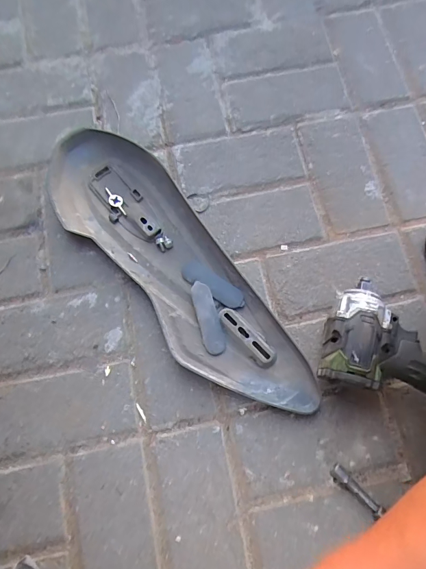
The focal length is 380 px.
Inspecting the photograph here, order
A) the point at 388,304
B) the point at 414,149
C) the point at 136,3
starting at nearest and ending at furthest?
the point at 388,304 < the point at 414,149 < the point at 136,3

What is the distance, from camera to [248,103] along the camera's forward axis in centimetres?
58.5

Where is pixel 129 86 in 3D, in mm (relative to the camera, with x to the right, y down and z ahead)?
(-132, -314, 605)

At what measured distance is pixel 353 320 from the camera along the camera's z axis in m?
0.427

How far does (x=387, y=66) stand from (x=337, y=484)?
2.032 ft

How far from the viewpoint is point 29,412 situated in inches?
18.60

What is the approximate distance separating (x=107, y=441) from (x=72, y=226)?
0.277 meters

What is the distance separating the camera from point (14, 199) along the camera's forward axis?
55.0 centimetres

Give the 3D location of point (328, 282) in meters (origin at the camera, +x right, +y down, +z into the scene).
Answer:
(0.154, -0.002, 0.510)

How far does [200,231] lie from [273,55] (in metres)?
0.321

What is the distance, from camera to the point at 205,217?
54.1 cm

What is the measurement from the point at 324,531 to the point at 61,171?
56.8cm

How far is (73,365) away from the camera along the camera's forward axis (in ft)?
1.600

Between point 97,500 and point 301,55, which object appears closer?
point 97,500

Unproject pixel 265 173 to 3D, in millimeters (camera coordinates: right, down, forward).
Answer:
(77, -162, 559)

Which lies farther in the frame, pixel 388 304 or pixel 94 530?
pixel 388 304

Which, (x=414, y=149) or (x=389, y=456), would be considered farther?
(x=414, y=149)

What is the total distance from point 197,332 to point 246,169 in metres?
0.249

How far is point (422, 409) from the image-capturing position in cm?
46.8

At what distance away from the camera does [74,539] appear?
17.13 inches

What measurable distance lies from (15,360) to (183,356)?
218 mm

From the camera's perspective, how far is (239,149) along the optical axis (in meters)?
0.569

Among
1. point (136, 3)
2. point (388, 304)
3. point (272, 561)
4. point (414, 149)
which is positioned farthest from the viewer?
point (136, 3)
